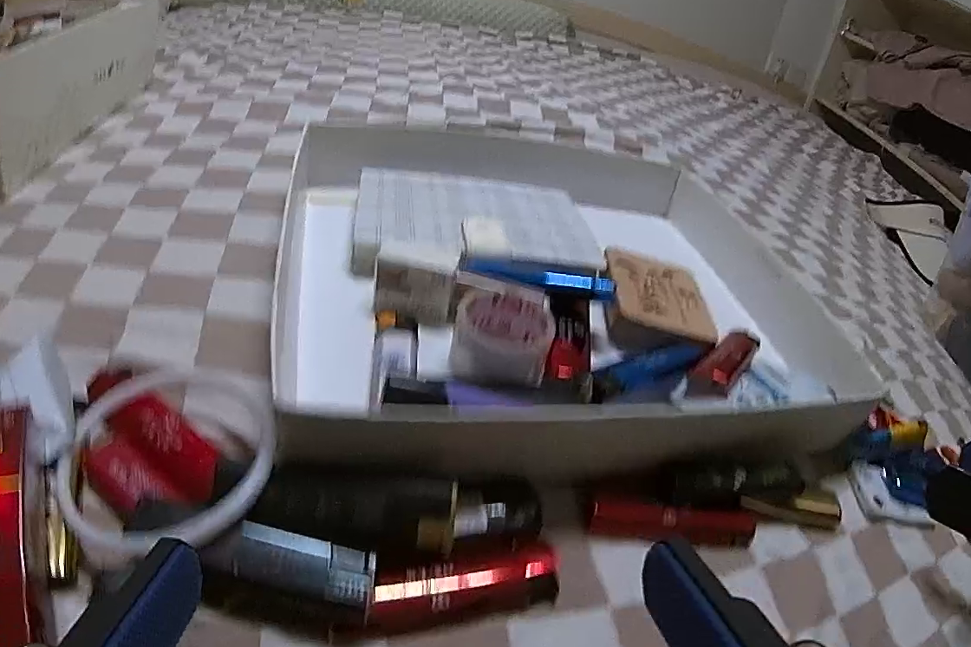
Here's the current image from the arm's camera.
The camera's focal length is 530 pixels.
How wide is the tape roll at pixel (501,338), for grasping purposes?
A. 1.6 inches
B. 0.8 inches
A. 1.6 inches
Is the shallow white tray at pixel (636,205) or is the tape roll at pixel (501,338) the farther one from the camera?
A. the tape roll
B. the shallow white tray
B. the shallow white tray
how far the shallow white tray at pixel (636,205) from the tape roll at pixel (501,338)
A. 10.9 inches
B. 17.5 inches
A. 10.9 inches
